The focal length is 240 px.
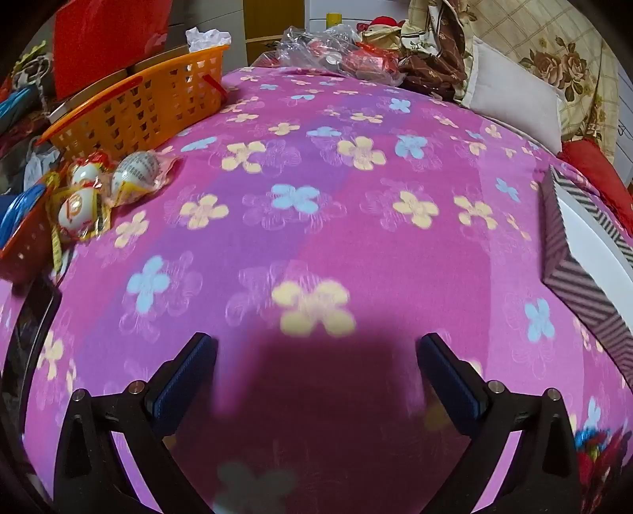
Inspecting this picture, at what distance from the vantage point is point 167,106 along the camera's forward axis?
0.23 m

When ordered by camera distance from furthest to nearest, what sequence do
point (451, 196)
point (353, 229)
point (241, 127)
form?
point (241, 127) → point (451, 196) → point (353, 229)

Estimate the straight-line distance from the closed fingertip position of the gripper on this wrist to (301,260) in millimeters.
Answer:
41

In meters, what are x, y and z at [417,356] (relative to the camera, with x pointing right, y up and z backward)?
(0.051, -0.046, -0.110)

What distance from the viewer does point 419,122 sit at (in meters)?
0.28

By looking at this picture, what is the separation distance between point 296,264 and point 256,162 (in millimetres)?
117

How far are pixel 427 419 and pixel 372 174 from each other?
0.603ft

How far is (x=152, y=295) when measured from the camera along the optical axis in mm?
128

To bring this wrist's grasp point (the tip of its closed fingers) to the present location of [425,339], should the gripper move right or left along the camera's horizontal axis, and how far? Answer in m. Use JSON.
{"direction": "right", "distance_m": 0.051}

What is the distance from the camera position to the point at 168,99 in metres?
0.23

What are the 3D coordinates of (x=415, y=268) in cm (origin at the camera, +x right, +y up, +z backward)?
(6.1, -0.2, -14.2)

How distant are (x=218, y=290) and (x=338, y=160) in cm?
15.0

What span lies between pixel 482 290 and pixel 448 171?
0.14 metres

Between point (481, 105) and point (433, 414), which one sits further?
point (481, 105)

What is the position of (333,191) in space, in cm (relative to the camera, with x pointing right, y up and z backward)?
(1.3, 5.7, -18.1)

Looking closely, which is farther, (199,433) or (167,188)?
(167,188)

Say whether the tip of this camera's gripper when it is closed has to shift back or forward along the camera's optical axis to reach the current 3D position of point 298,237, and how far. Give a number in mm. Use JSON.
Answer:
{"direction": "forward", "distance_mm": 24}

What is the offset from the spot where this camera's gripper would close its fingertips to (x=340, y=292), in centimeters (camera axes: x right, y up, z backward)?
(1.3, 2.0, -0.2)

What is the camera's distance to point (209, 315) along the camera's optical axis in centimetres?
12.3

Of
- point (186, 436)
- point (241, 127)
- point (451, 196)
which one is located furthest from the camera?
point (241, 127)

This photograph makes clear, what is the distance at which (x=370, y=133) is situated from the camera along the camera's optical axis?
0.24 meters

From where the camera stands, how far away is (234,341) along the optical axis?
0.379 ft

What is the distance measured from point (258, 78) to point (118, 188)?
40.7 cm

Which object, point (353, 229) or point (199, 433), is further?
point (353, 229)

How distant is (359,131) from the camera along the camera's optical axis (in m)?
0.25

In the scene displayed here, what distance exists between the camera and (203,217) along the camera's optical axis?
0.17 m

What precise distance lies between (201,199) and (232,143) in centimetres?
8.9
